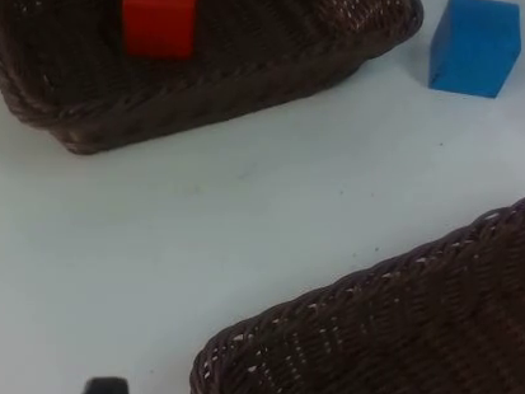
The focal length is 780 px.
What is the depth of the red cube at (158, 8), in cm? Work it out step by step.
Actual size ≈ 5.0 cm
Opposite edges: (122, 5), (194, 11)
Size in pixels = sqrt((194 - 122)^2 + (11 - 5)^2) = 72 px
Depth = focal length * actual size / size in pixels = 780 * 5.0 / 72 = 54.2 cm
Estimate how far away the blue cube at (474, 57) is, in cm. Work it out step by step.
Actual size ≈ 6.6 cm
Opposite edges: (469, 93), (483, 0)
Size in pixels = sqrt((483 - 469)^2 + (93 - 0)^2) = 94 px
Depth = focal length * actual size / size in pixels = 780 * 6.6 / 94 = 54.8 cm
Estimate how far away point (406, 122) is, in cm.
57.1
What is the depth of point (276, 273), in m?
0.500
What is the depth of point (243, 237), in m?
0.515
